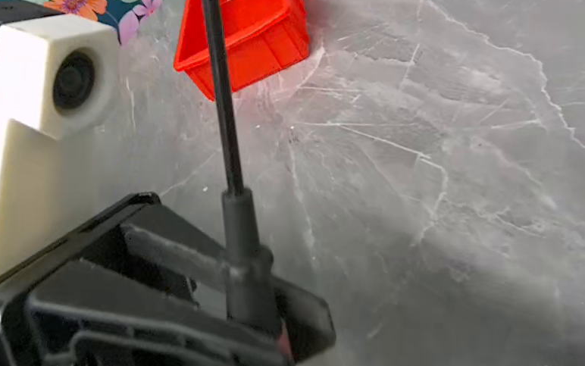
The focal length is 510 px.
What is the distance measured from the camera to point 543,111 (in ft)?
1.123

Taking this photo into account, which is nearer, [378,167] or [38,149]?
[38,149]

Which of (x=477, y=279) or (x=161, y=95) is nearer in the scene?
(x=477, y=279)

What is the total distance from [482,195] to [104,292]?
0.811 feet

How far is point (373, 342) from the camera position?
0.309 m

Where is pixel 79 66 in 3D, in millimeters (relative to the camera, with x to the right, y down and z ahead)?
(-66, -34, 148)

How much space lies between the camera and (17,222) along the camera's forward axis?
0.160 metres

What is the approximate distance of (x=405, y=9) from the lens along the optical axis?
46.5 cm

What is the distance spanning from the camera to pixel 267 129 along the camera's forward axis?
0.459 meters

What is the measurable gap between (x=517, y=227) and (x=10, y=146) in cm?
26.8

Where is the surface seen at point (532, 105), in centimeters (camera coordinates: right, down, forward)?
(15.6, -5.0, 35.0)

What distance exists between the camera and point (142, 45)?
27.12 inches

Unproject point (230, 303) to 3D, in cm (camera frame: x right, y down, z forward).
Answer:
(-1.7, 3.0, 14.3)

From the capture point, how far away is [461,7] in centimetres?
43.4

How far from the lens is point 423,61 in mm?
417

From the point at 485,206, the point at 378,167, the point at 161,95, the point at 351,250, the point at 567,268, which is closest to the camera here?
the point at 567,268

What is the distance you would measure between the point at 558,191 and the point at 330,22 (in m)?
0.276

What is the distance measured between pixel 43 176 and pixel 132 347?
59mm

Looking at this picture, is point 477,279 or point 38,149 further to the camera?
point 477,279

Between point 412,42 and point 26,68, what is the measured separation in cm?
35.9

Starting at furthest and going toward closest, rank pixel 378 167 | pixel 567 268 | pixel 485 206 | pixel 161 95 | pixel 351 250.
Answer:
pixel 161 95, pixel 378 167, pixel 351 250, pixel 485 206, pixel 567 268

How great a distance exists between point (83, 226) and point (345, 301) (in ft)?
0.619

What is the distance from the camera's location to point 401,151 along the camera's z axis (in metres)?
0.376
